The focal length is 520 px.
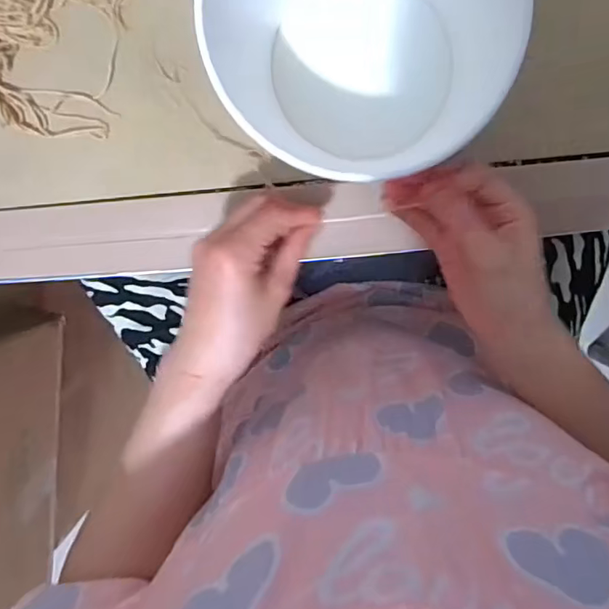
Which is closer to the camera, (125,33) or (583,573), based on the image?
(583,573)

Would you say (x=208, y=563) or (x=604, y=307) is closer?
(x=208, y=563)

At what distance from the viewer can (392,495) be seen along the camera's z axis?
0.295 meters

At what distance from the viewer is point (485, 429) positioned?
1.054 feet

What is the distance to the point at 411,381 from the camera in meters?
0.372

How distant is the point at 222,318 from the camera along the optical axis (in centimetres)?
32.3

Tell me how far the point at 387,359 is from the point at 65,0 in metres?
0.350

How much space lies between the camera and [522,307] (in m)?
0.301

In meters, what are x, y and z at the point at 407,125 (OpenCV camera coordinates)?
(0.078, -0.135, 0.375)

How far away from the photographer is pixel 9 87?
396 mm

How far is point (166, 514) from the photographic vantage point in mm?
351

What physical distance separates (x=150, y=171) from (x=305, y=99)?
0.426 ft

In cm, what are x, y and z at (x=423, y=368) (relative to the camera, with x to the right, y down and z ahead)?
(9.0, 4.7, 38.4)

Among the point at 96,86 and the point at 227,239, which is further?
the point at 96,86

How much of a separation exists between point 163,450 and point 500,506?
0.659ft

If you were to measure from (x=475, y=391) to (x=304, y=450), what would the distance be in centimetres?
12.5

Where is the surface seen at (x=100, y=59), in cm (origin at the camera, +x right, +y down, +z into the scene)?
(-14.7, -18.0, 38.6)

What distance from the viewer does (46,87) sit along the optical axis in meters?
0.397

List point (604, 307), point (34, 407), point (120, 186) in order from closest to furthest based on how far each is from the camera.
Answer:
point (120, 186) → point (34, 407) → point (604, 307)

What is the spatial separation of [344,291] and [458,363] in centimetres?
18.7

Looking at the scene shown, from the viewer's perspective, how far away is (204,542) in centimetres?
30.8

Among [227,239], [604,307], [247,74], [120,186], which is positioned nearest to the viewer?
[227,239]

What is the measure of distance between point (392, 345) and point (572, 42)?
34.9 cm
